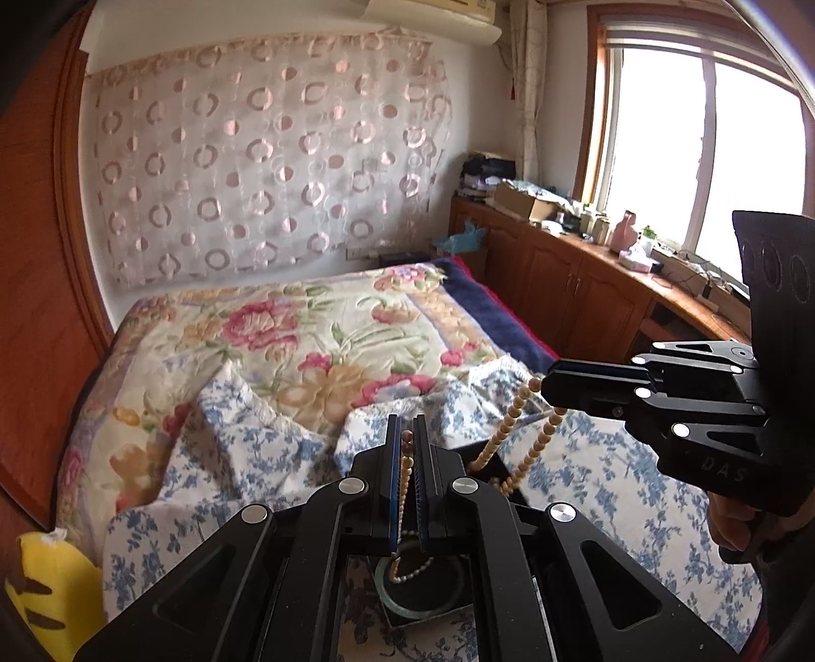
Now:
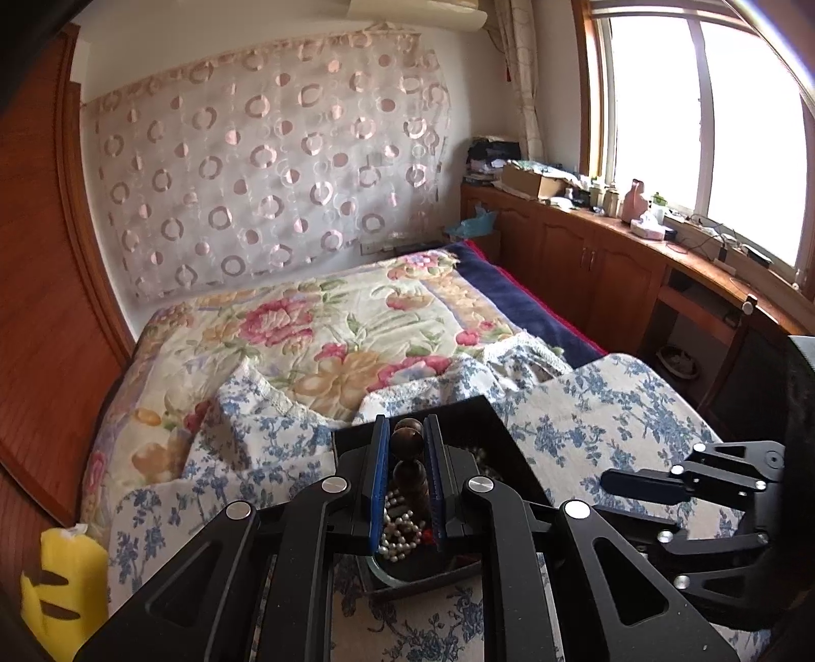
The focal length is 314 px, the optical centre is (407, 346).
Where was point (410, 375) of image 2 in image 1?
[394, 393]
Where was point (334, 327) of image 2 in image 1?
[319, 336]
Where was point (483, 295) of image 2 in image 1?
[468, 314]
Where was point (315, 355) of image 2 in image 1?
[298, 364]
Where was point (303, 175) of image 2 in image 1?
[297, 173]
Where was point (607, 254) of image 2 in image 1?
[593, 282]
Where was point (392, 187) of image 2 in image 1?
[384, 194]
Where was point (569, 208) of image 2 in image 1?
[559, 232]
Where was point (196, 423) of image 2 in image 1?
[176, 427]
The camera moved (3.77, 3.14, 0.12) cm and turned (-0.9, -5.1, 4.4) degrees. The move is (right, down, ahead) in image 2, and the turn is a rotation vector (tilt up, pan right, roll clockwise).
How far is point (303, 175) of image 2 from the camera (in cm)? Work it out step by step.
Same point in image 1: (297, 173)
Lens distortion: too large to triangulate
Estimated depth ≈ 159.3 cm
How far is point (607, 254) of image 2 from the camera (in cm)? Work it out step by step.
Same point in image 1: (593, 282)
Lens distortion: too large to triangulate
Estimated depth ≈ 114.3 cm
